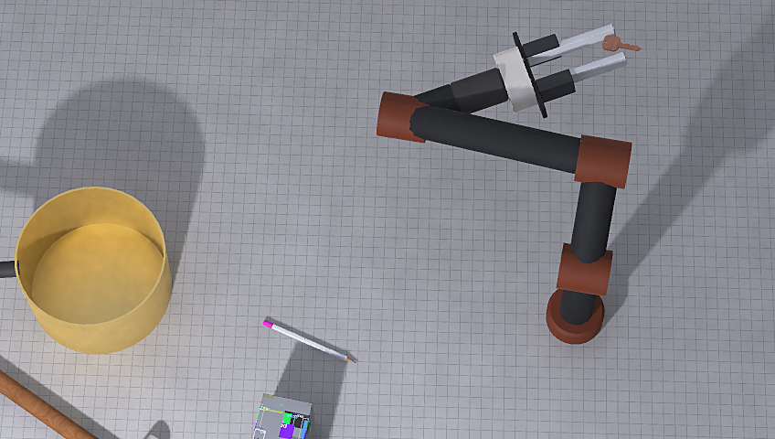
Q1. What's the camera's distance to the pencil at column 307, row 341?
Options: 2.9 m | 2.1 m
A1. 2.9 m

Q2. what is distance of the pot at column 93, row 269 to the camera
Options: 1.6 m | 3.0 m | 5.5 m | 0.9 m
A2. 3.0 m

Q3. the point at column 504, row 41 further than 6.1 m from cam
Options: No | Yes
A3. No

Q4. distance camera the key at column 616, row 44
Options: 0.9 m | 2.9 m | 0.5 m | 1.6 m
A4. 2.9 m

